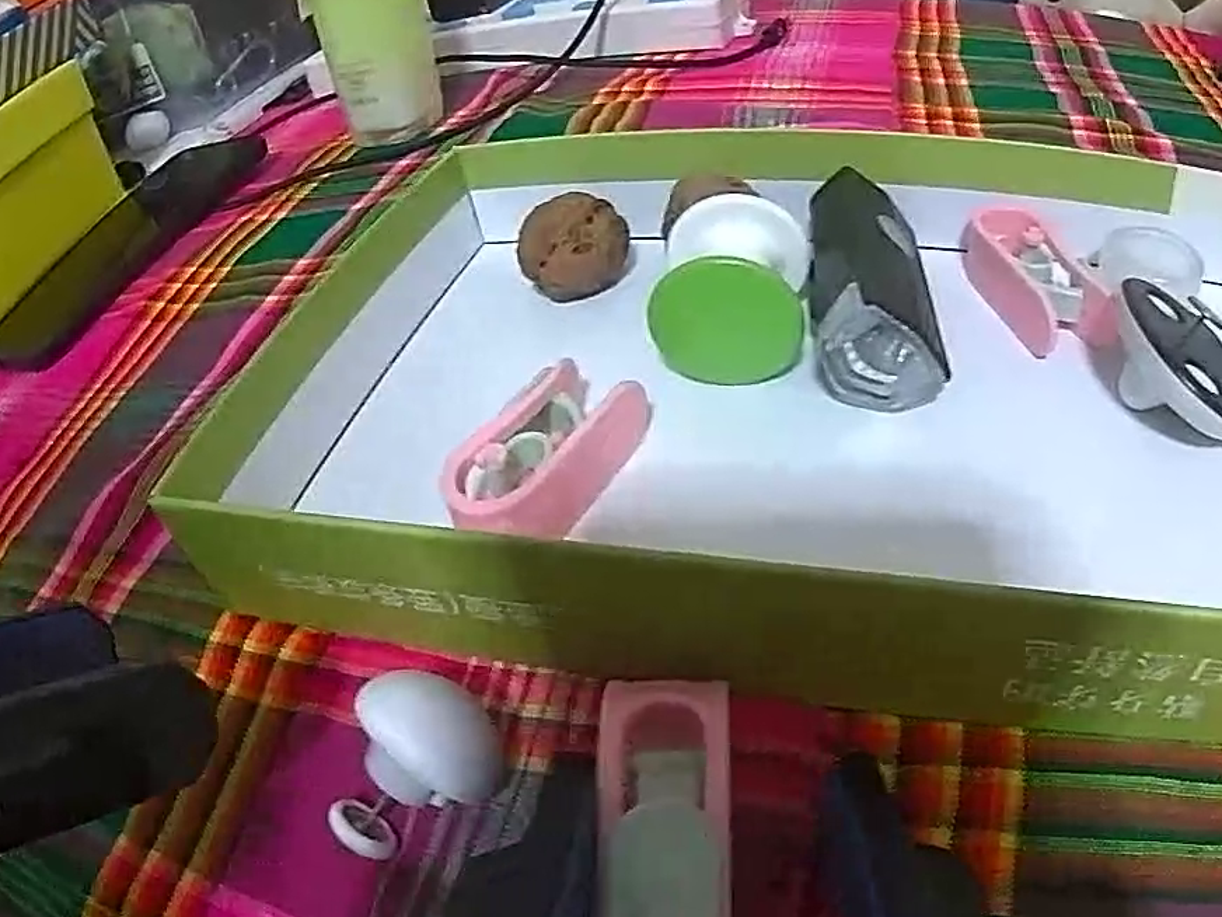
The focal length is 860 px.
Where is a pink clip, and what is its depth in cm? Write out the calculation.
Pixel: (537, 467)
Endpoints: (505, 409), (592, 505)
Size in the image = √((592 − 505)² + (505 − 409)²) = 130 px
Actual size ≈ 2.6 cm
Distance = focal length × actual size / size in the image = 860 × 2.6 / 130 = 17.2 cm
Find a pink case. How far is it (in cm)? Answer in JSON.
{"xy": [645, 714], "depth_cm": 12.9}
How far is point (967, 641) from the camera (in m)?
0.115
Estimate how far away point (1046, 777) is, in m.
0.125
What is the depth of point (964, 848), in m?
0.120
